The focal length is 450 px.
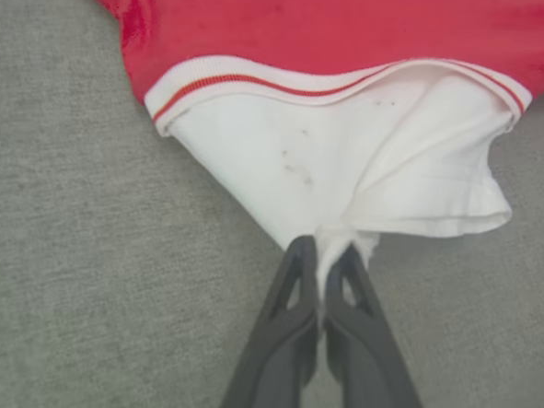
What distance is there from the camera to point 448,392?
16.4 cm

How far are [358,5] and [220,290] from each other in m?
0.159

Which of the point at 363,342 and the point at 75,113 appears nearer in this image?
the point at 363,342

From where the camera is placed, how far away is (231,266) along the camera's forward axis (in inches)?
6.46

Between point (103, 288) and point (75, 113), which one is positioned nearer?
point (103, 288)

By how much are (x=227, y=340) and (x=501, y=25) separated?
220 mm

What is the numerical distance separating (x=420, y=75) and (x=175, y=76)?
0.321 ft

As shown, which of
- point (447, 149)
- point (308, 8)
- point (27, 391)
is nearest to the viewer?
point (27, 391)

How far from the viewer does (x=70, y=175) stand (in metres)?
0.167

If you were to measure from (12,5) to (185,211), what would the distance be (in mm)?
114

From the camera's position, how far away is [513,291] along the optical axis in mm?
183

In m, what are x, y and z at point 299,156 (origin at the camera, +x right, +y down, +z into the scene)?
(0.010, -0.017, 0.159)

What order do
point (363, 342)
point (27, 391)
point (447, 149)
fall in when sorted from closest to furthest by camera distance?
point (363, 342) < point (27, 391) < point (447, 149)

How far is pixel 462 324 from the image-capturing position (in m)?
0.173

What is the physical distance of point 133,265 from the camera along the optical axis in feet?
0.519

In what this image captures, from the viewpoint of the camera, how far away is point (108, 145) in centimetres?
17.4

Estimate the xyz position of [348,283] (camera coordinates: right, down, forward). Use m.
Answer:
(0.016, 0.016, 0.091)

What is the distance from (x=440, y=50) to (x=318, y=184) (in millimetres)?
113

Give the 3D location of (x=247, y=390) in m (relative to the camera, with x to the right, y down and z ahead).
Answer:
(-0.003, 0.027, 0.066)

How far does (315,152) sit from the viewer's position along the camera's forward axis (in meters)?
0.161

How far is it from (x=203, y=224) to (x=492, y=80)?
133 millimetres

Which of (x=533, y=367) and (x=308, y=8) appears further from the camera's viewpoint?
(x=308, y=8)

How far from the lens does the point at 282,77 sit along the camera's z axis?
17.9 cm
